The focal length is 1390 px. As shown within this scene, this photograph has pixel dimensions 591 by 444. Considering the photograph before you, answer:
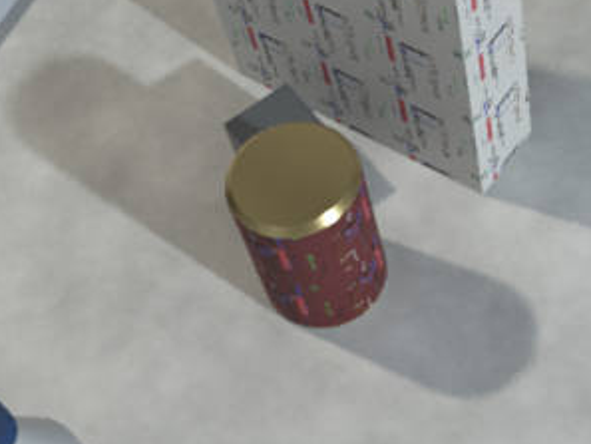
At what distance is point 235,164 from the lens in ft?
2.461

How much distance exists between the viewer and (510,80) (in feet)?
2.610

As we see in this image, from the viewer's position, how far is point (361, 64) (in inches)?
31.86

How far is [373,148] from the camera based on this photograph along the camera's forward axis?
2.869ft

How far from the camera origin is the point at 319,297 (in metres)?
0.777

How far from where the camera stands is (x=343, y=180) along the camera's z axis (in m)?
0.731

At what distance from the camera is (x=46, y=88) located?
952mm

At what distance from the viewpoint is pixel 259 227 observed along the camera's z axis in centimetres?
72.8
